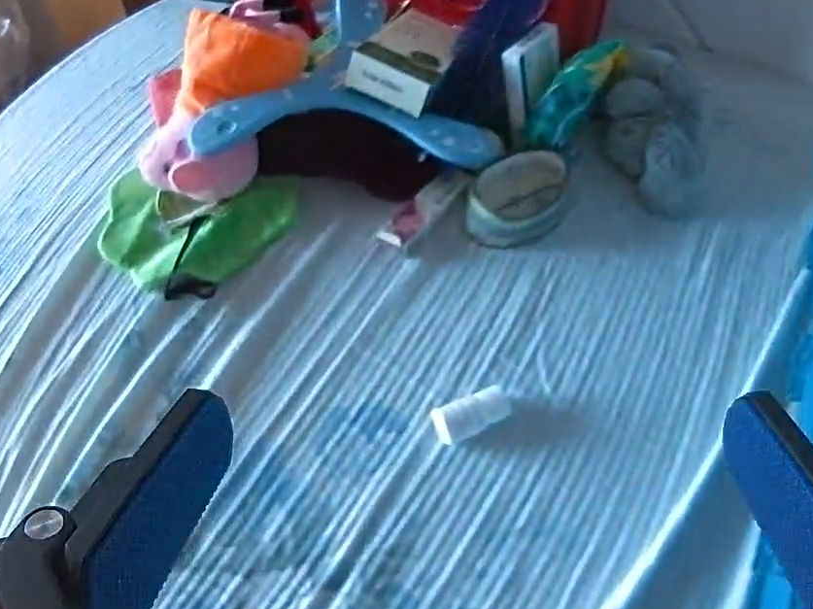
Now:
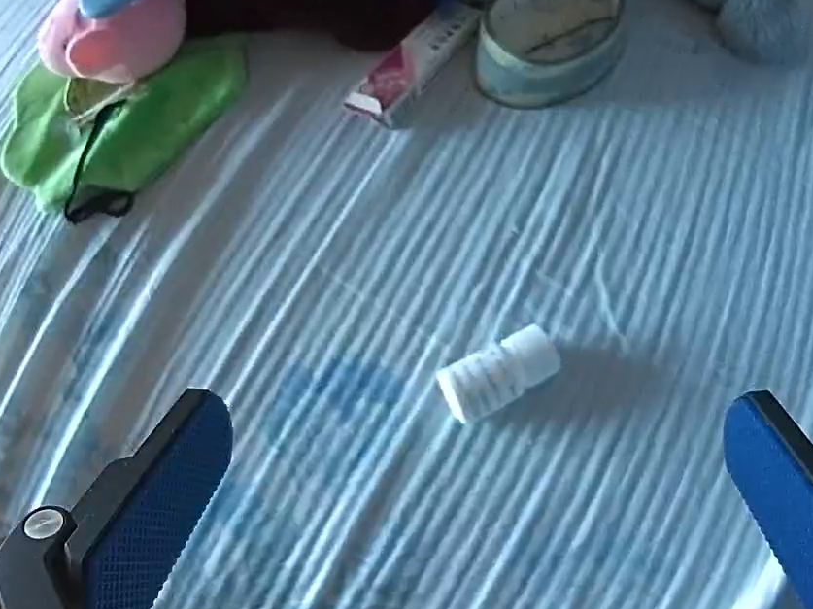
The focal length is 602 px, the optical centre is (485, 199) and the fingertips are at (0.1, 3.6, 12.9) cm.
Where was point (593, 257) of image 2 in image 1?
[537, 347]
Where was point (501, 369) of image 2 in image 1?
[474, 410]
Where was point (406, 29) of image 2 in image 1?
[418, 187]
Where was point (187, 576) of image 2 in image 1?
[248, 544]
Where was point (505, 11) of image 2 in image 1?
[487, 179]
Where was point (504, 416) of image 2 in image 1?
[474, 441]
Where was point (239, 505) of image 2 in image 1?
[293, 494]
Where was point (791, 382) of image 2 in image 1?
[669, 430]
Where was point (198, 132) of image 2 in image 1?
[266, 246]
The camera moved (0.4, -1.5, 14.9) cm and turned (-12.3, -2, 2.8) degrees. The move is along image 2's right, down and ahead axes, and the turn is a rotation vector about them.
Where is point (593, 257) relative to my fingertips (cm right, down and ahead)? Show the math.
In image 1: (537, 347)
Lens distortion: too large to triangulate
Depth by eye ~ 27.1 cm
Right of the camera ~ 5.0 cm
Down from the camera ~ 2.7 cm
Offset = (right, down, depth) - fingertips = (5.0, 2.7, 27.1) - (0.1, 3.6, 12.9) = (4.9, -0.9, 14.2) cm
If I closed now, would that point be between the fingertips? no
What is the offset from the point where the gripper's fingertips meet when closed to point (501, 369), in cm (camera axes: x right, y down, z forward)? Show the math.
In image 1: (474, 410)
Lens distortion: too large to triangulate
Depth by eye ~ 22.9 cm
Right of the camera ~ 0.6 cm
Down from the camera ~ 6.7 cm
Offset = (right, down, depth) - fingertips = (0.6, 6.7, 22.9) - (0.1, 3.6, 12.9) = (0.5, 3.1, 10.0) cm
If I closed now, would that point be between the fingertips? no
